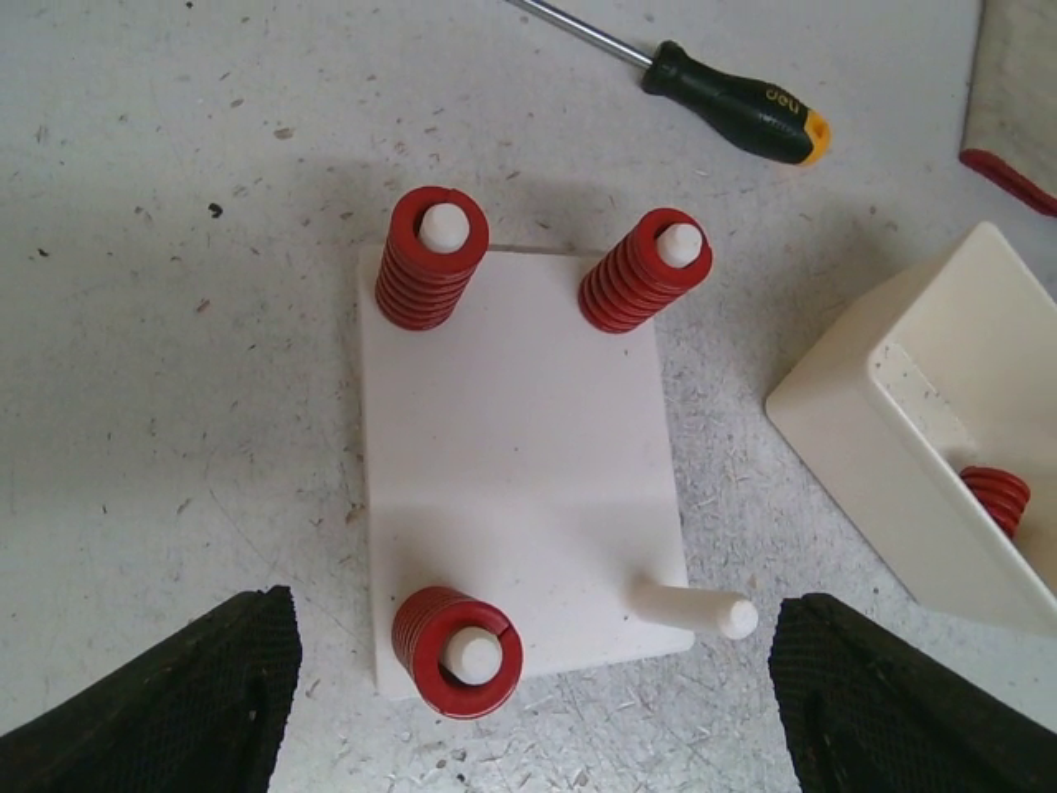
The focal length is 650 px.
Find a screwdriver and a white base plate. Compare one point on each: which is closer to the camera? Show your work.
Screwdriver: pixel (727, 98), depth ≈ 30.6 cm
White base plate: pixel (514, 465), depth ≈ 23.9 cm
Compare the depths: 23.9 < 30.6
Closer: white base plate
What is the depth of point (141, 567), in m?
0.204
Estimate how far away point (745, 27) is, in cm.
35.3
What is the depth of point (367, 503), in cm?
22.0
